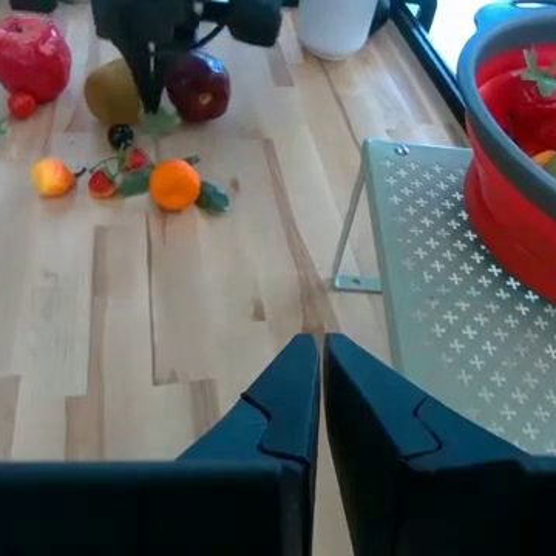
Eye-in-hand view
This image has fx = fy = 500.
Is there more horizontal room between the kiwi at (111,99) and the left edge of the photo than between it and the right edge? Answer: No
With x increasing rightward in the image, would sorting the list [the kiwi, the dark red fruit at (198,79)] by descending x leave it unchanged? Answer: No
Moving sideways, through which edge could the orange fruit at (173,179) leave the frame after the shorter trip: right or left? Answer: Left
